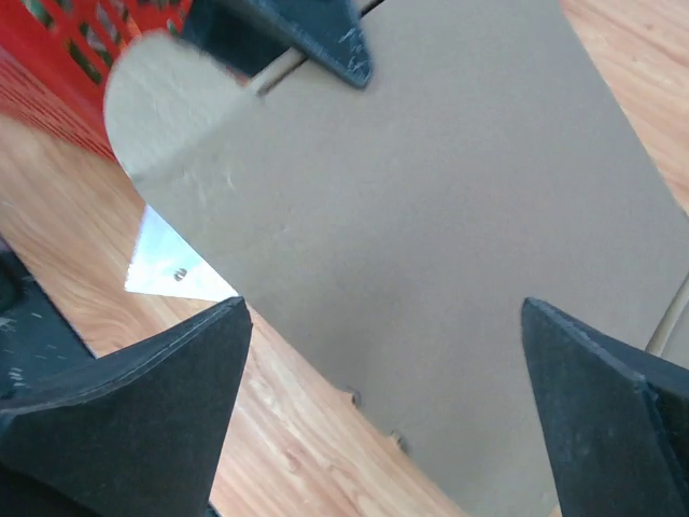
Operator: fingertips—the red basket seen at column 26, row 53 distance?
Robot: 27.2 centimetres
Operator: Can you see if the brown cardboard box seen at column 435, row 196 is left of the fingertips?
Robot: no
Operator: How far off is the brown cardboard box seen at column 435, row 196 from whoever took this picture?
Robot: 22.2 centimetres
